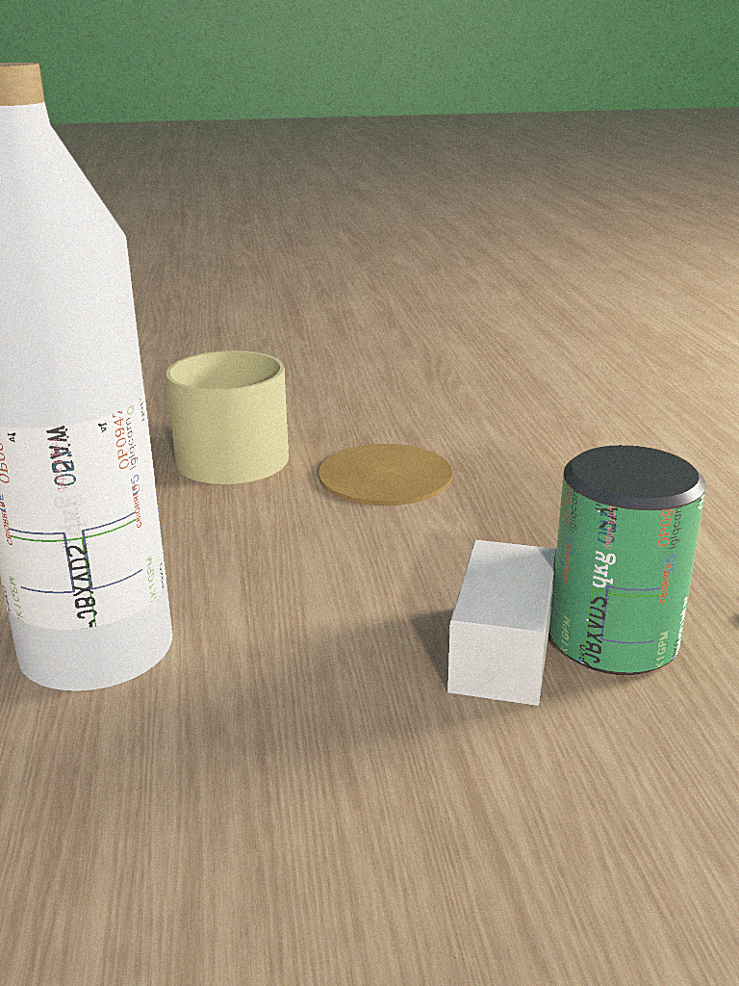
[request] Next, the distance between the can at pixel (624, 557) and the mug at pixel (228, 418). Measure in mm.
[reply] Somewhere around 344 mm.
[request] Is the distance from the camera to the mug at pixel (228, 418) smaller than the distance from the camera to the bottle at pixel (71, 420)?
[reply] Nope.
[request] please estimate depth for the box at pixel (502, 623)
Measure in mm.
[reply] It's roughly 509 mm from the lens.
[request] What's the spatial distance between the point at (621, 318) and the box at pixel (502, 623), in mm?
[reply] 733 mm or so.
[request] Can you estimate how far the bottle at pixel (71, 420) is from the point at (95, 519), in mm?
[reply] About 55 mm, straight-line.
